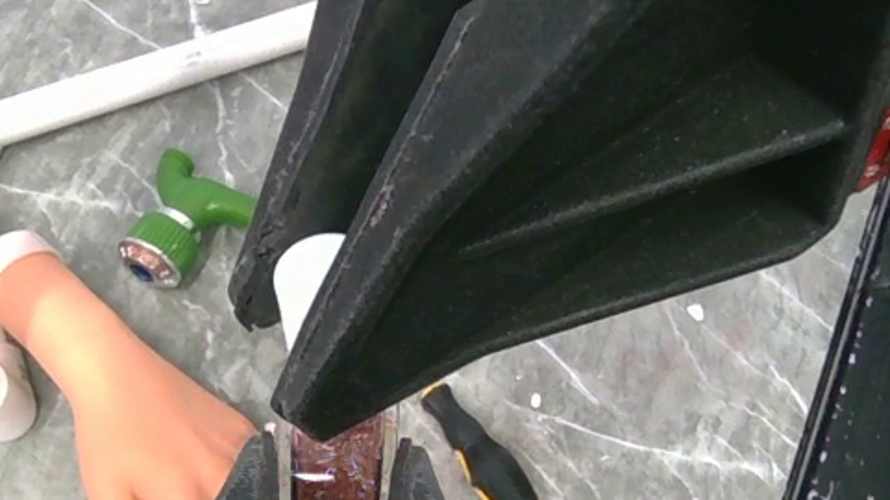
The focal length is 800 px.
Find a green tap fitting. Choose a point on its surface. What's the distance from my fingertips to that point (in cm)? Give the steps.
Where the fingertips would meet: pixel (351, 460), depth: about 14.9 cm
Green tap fitting: pixel (160, 249), depth: about 42.9 cm
Forward = object depth - fingertip depth = 42.9 - 14.9 = 28.0 cm
Right of the fingertips: about -11.5 cm
Down from the fingertips: about -8.0 cm
Straight-line distance = sqrt(forward^2 + right^2 + down^2) = sqrt(28.0^2 + (-11.5)^2 + (-8.0)^2) = 31.3 cm
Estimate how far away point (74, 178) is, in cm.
49.3
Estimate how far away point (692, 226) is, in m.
0.11
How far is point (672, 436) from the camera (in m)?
0.42
